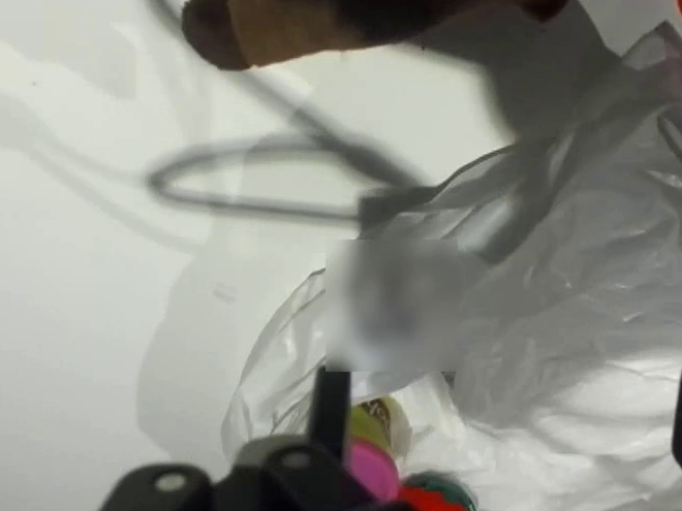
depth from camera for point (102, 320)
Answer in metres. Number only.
0.368
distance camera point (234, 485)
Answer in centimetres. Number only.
12.0
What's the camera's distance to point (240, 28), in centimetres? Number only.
23.2
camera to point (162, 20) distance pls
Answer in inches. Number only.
11.3
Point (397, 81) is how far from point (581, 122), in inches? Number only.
2.7
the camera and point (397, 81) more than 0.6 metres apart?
no
